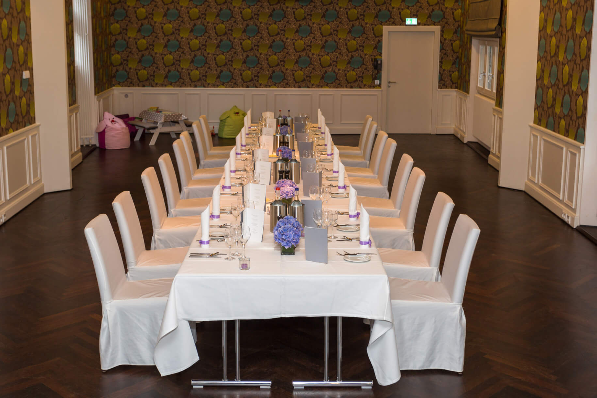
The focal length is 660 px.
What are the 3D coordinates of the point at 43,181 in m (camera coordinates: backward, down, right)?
(-7.95, -0.21, -3.09)

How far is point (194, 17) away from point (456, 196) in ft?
24.7

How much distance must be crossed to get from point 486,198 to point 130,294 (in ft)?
17.7

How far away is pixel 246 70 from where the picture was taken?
13.5 metres

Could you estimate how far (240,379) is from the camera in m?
3.49

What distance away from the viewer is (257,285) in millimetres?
3200

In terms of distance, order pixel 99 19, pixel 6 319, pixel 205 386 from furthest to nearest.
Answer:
pixel 99 19 → pixel 6 319 → pixel 205 386

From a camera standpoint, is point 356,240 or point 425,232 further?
point 425,232

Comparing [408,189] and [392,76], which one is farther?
[392,76]

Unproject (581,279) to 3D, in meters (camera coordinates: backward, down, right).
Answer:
(-5.17, 0.62, 2.19)

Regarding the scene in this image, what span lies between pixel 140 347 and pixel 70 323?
0.85 meters

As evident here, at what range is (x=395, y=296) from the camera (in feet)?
11.8

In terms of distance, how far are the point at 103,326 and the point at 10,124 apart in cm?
424

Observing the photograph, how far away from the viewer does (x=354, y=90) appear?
13.6 meters

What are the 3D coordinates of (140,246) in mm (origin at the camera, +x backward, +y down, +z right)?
(-4263, 309, -1021)

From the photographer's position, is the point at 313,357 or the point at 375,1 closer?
the point at 313,357

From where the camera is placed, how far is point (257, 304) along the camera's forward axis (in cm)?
323

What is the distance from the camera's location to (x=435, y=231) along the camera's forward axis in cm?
407

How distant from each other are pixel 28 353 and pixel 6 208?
332 cm

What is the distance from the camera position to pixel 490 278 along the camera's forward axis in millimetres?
5150

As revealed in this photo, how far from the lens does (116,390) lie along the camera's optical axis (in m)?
3.40

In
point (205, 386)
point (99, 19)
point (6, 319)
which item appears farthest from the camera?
point (99, 19)

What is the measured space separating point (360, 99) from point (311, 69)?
1.19 meters
